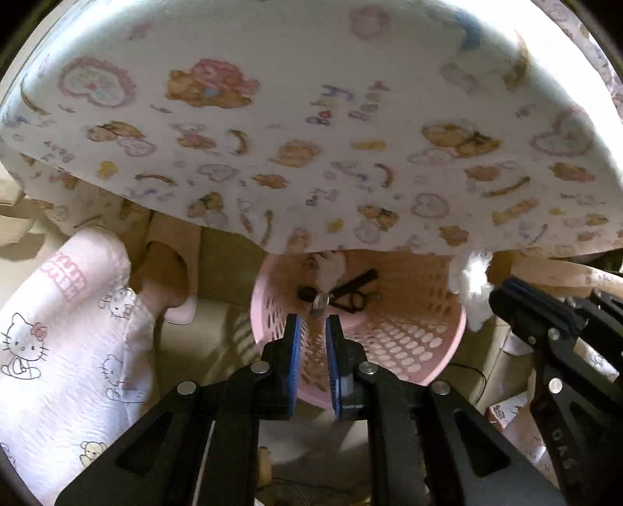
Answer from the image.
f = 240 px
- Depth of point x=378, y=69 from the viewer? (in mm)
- 46 millimeters or so.
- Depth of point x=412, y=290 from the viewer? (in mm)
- 346 millimeters or so.
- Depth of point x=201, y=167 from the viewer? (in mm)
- 143 millimeters or so.
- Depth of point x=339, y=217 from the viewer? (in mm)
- 218 millimeters or so.
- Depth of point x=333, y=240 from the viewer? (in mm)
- 236 millimeters or so.
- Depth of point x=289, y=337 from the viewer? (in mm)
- 99 millimeters or so.
